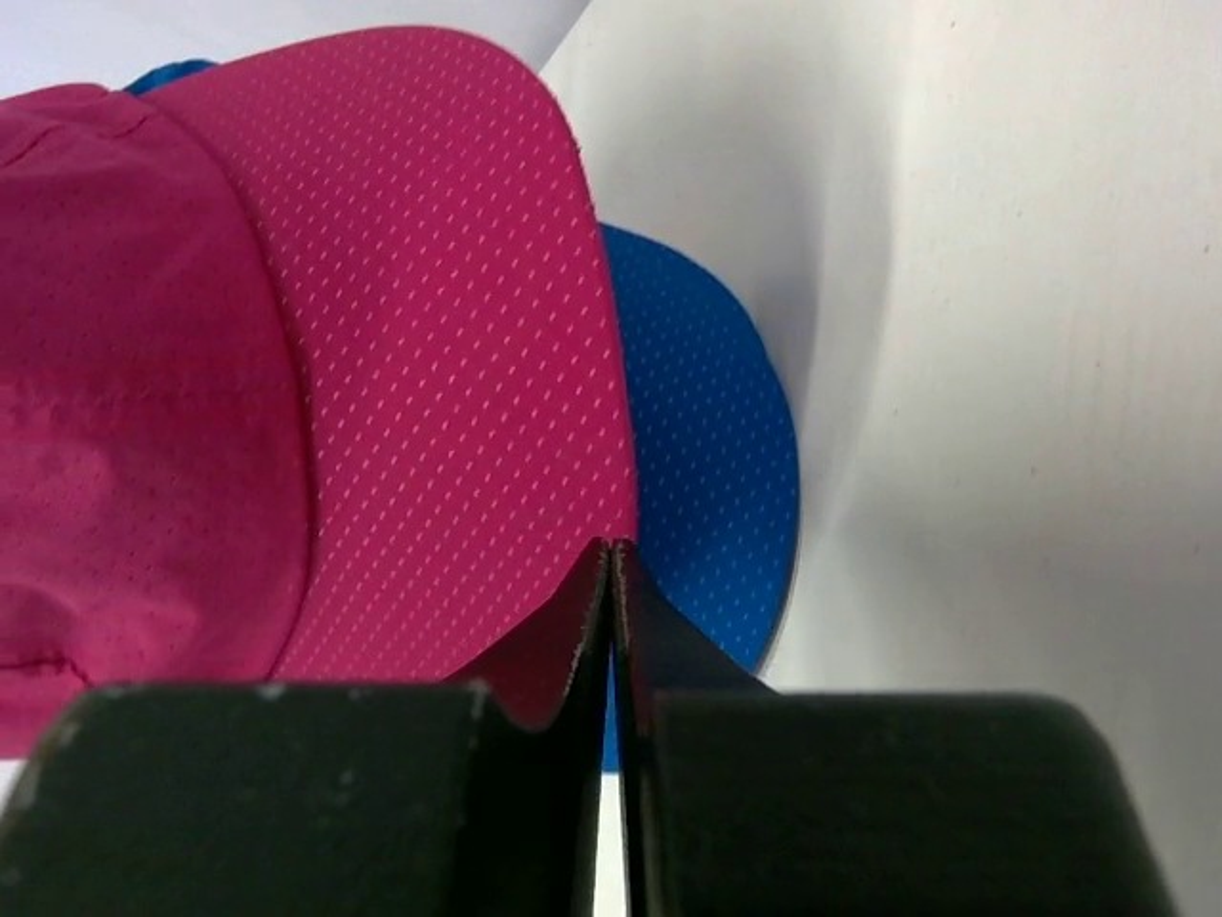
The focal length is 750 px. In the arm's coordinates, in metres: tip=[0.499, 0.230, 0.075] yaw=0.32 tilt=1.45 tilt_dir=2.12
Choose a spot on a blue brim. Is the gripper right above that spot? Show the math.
Blue brim: pixel (707, 396)
Going straight down, the gripper lands at: (832, 579)
Gap right in the picture ≈ -0.007 m
Gap up in the picture ≈ 0.045 m
Picture right, in the arm's axes = (cos(yaw), sin(yaw)) = (cos(0.32), sin(0.32)) = (0.949, 0.315)
Picture up, in the arm's axes = (-sin(yaw), cos(yaw)) = (-0.315, 0.949)
Move = gap right × picture right + gap up × picture up = -0.007 × (0.949, 0.315) + 0.045 × (-0.315, 0.949) = (-0.021, 0.040) m
Goal = tip + move = (0.499, 0.230) + (-0.021, 0.040) = (0.478, 0.270) m
Distance to move = √((-0.021)² + 0.040²) = 0.045 m
Lined up (within 0.02 m)? 0.045 ≥ 0.02, so no
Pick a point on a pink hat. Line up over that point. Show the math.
Pink hat: pixel (316, 438)
Going straight down, the gripper lands at: (832, 579)
Gap right in the picture ≈ -0.028 m
Gap up in the picture ≈ 0.024 m
Picture right, in the arm's axes = (cos(yaw), sin(yaw)) = (cos(0.32), sin(0.32)) = (0.949, 0.315)
Picture up, in the arm's axes = (-sin(yaw), cos(yaw)) = (-0.315, 0.949)
Move = gap right × picture right + gap up × picture up = -0.028 × (0.949, 0.315) + 0.024 × (-0.315, 0.949) = (-0.034, 0.014) m
Goal = tip + move = (0.499, 0.230) + (-0.034, 0.014) = (0.465, 0.244) m
Distance to move = √((-0.034)² + 0.014²) = 0.037 m
Already lined up (within 0.02 m)? 0.037 ≥ 0.02, so no
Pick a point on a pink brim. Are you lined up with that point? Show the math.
Pink brim: pixel (401, 163)
Going straight down, the gripper lands at: (832, 579)
Gap right in the picture ≈ -0.001 m
Gap up in the picture ≈ 0.082 m
Picture right, in the arm's axes = (cos(yaw), sin(yaw)) = (cos(0.32), sin(0.32)) = (0.949, 0.315)
Picture up, in the arm's axes = (-sin(yaw), cos(yaw)) = (-0.315, 0.949)
Move = gap right × picture right + gap up × picture up = -0.001 × (0.949, 0.315) + 0.082 × (-0.315, 0.949) = (-0.027, 0.078) m
Goal = tip + move = (0.499, 0.230) + (-0.027, 0.078) = (0.472, 0.308) m
Distance to move = √((-0.027)² + 0.078²) = 0.083 m
Lined up (within 0.02 m)? 0.083 ≥ 0.02, so no
